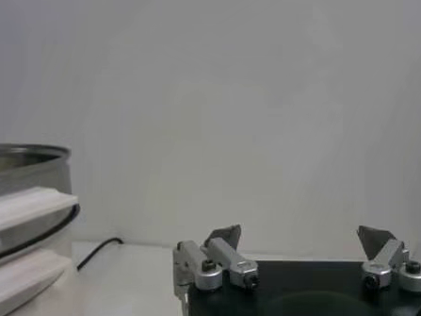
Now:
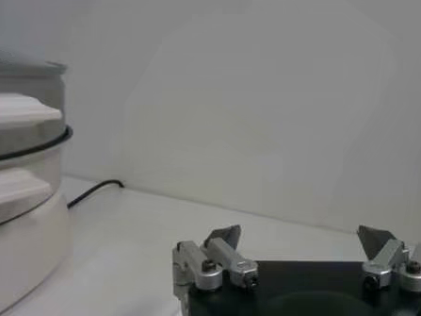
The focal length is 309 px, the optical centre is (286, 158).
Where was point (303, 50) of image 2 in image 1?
[275, 100]
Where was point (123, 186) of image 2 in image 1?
[123, 242]
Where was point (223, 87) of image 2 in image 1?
[208, 140]
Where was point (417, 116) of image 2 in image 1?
[383, 145]
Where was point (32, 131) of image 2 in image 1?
[51, 215]
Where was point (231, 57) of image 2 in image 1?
[212, 113]
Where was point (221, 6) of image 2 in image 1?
[198, 70]
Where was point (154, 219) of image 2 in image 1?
[159, 270]
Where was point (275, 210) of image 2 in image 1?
[269, 245]
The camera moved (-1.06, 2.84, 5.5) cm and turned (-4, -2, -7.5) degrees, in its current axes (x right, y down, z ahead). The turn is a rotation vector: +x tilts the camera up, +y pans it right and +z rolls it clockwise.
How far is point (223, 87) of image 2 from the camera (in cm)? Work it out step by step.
In image 1: (208, 140)
Lens distortion: small
Without the rotation = (208, 140) rotated by (4, 2, 7.5) degrees = (223, 109)
Parallax in y = 109 - 87 = 22 px
Pixels from centre = 109 - 158 = -49 px
Depth = (focal length × move down - pixels from centre × move ahead) / parallax = (309 × 2.84 - (-49) × 5.5) / 22 = (877.56 - (-269.5)) / 22 = 1147.06 / 22 = 52.1 cm
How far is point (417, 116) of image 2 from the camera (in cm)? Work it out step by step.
In image 1: (383, 145)
Lens distortion: small
Without the rotation = (383, 145) rotated by (4, 2, 7.5) degrees = (398, 137)
Parallax in y = 137 - 116 = 21 px
Pixels from centre = 137 - 158 = -21 px
Depth = (focal length × move down - pixels from centre × move ahead) / parallax = (309 × 2.84 - (-21) × 5.5) / 21 = (877.56 - (-115.5)) / 21 = 993.06 / 21 = 47.3 cm
